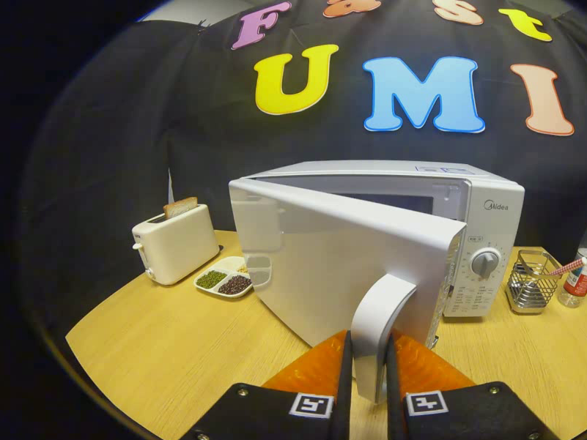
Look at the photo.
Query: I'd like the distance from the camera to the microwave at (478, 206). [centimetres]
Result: 19.6 cm
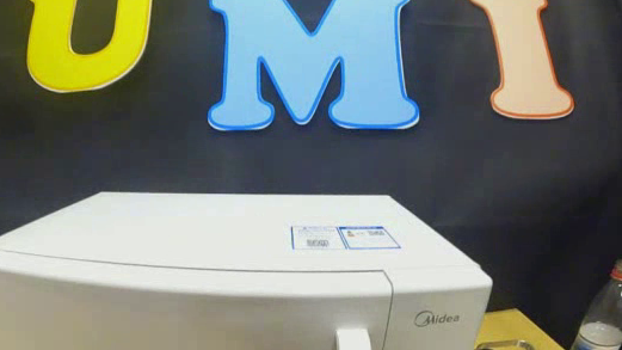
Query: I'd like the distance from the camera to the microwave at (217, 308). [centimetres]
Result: 20.3 cm
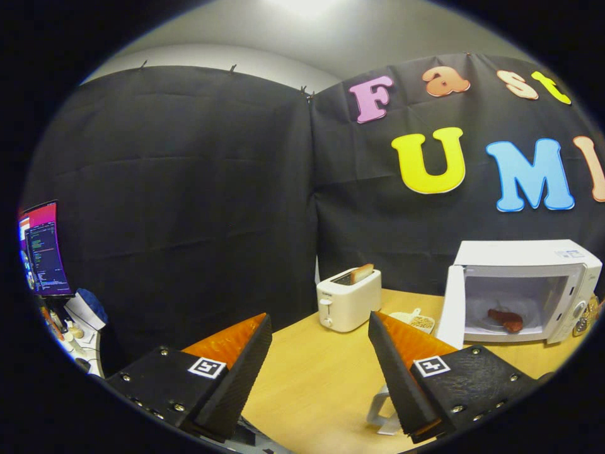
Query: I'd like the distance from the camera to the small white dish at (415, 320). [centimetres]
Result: 46.1 cm
